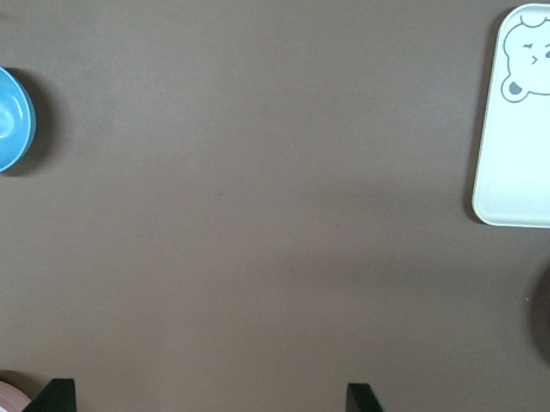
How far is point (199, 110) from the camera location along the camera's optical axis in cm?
57.7

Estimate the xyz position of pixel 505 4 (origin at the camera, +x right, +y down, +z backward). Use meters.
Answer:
(0.274, -0.241, -0.582)

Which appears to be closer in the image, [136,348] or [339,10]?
[339,10]

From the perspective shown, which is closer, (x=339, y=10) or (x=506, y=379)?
(x=339, y=10)

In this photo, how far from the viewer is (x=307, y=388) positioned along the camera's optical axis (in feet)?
2.10

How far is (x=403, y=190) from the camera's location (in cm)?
60.8

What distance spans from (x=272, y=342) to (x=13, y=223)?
1.258 ft

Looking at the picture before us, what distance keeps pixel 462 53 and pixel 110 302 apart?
0.55 meters

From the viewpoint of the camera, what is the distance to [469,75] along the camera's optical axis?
592mm

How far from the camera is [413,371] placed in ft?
2.12

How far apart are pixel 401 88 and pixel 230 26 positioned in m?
0.22

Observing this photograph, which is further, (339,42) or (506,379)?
(506,379)

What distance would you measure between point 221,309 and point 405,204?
0.28 metres

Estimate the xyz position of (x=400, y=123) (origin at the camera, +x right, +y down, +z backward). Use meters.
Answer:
(0.156, -0.103, -0.595)

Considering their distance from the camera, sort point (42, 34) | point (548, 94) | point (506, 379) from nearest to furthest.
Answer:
1. point (42, 34)
2. point (548, 94)
3. point (506, 379)

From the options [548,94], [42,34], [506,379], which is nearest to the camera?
[42,34]

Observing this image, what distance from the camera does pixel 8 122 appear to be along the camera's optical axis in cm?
55.5

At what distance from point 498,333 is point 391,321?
0.15 metres

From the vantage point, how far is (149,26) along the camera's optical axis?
55.9cm

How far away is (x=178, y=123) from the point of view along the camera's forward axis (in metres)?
0.58

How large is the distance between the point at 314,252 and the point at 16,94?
42.1 cm

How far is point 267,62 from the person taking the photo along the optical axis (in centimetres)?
57.4

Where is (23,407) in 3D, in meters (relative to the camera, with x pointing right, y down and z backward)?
(-0.336, 0.269, -0.572)
